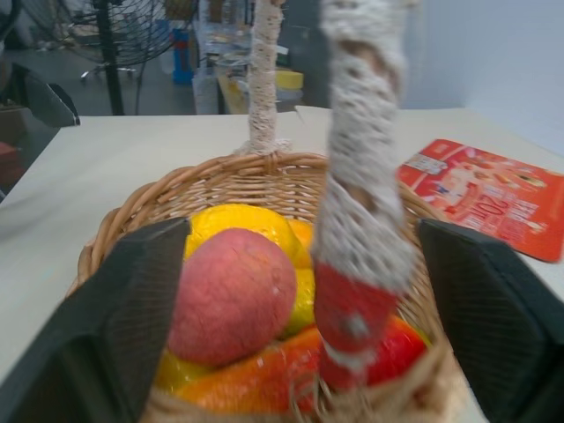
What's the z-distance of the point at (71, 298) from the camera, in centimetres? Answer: It's 6.1 cm away.
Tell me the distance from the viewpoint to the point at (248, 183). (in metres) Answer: I'd say 0.248 m.
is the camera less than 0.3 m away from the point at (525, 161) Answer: Nope.
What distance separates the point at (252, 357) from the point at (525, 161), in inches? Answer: I get 24.1 in.
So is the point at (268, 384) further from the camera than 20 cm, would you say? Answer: Nope.
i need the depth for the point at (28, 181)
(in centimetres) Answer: Roughly 42.3 cm from the viewpoint.
